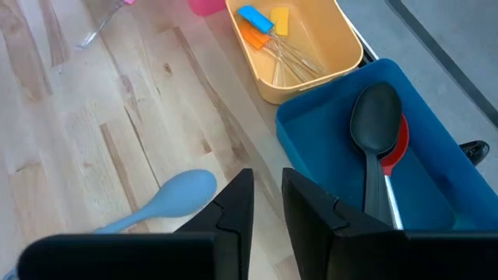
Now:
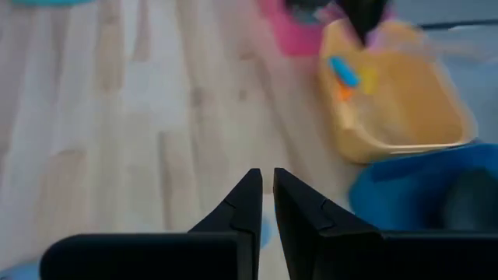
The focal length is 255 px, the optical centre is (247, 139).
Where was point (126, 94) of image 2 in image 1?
[58, 99]
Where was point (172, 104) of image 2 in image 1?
[104, 96]
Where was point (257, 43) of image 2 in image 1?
[170, 11]
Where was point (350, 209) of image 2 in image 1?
[281, 145]
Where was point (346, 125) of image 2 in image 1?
[257, 77]
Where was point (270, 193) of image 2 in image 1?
[209, 152]
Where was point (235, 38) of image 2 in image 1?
[146, 11]
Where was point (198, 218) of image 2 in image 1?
[154, 188]
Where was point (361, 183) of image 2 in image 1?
[278, 123]
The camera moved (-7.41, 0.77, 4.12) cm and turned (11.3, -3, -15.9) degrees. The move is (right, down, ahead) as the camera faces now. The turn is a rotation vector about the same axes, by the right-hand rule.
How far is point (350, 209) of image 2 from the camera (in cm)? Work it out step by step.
In image 1: (281, 145)
Lens distortion: small
Corrected for the turn = (281, 145) rotated by (-11.3, 3, 15.9) degrees = (286, 207)
Shift in x = 286 - 350 = -64 px
Pixels from centre = 286 - 247 = 39 px
Depth = (focal length · move right - pixels from centre · move ahead) / shift = (255 · (-7.41) - 39 · 4.12) / (-64) = (-1889.55 - 160.68) / (-64) = -2050.23 / (-64) = 32.0 cm
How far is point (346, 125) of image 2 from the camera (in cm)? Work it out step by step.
In image 1: (257, 77)
Lens distortion: small
Corrected for the turn = (257, 77) rotated by (-11.3, 3, 15.9) degrees = (279, 134)
Shift in x = 279 - 346 = -67 px
Pixels from centre = 279 - 247 = 32 px
Depth = (focal length · move right - pixels from centre · move ahead) / shift = (255 · (-7.41) - 32 · 4.12) / (-67) = (-1889.55 - 131.84) / (-67) = -2021.39 / (-67) = 30.2 cm
